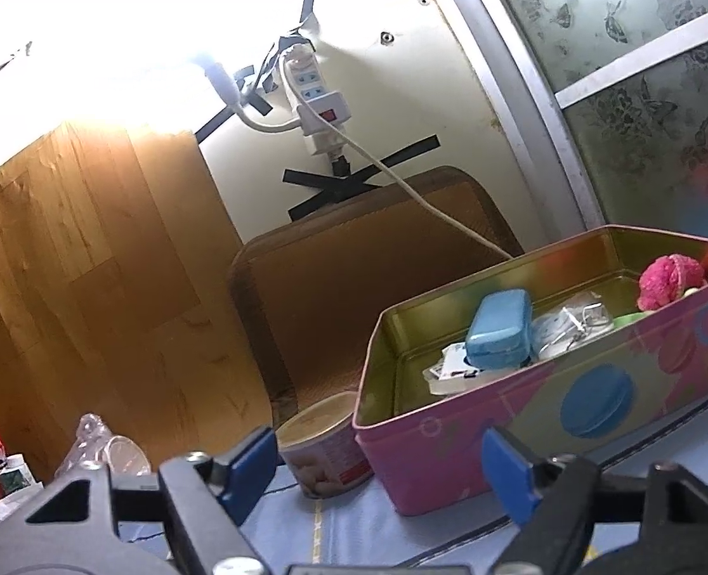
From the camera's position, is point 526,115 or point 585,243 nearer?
point 585,243

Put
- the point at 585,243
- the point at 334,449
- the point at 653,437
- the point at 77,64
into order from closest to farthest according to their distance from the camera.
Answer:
1. the point at 653,437
2. the point at 334,449
3. the point at 585,243
4. the point at 77,64

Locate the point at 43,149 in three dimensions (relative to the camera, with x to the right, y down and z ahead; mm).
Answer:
(-467, -215, 580)

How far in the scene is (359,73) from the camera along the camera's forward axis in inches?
24.63

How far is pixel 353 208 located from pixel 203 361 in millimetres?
290

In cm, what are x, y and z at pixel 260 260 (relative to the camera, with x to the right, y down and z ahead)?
(-12.1, -3.5, 60.5)

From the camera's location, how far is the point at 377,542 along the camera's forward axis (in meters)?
0.259

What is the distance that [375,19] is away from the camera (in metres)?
0.622

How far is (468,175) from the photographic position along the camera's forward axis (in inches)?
24.11

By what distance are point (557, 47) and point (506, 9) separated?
10.4cm

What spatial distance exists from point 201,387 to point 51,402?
0.854 feet

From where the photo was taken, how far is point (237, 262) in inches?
24.11

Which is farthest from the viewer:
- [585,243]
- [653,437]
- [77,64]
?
[77,64]

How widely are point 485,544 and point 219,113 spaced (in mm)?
599

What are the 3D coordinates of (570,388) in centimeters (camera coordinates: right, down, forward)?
(12.2, 5.5, 24.2)

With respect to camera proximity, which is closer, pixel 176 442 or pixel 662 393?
pixel 662 393

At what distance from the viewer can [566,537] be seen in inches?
2.37

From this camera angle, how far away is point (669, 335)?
0.230 meters

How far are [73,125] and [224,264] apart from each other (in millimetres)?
324

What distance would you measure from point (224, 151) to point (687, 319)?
0.574 m

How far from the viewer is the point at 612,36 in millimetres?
397

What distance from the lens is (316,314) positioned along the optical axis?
59.6 centimetres

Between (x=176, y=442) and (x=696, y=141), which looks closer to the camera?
(x=696, y=141)
